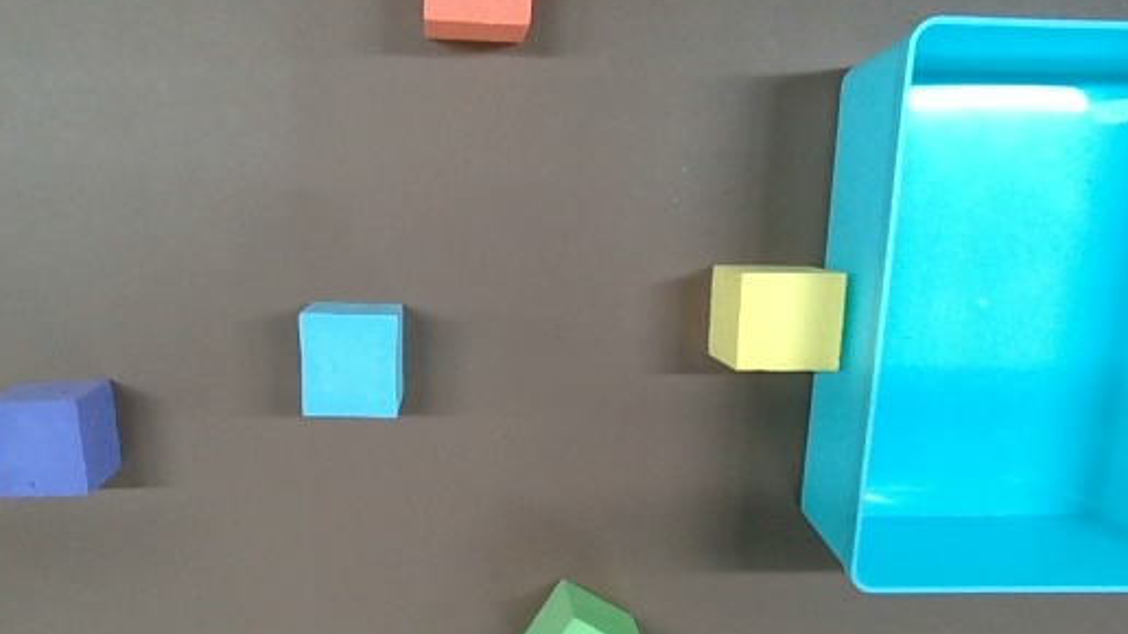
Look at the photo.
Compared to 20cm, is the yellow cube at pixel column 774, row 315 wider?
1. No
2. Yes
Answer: 1
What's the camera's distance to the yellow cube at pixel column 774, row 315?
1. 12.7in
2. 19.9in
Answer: 2
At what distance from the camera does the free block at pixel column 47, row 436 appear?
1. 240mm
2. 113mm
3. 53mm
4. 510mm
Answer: 4
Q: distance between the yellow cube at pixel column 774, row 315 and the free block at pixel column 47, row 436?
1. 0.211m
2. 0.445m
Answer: 2
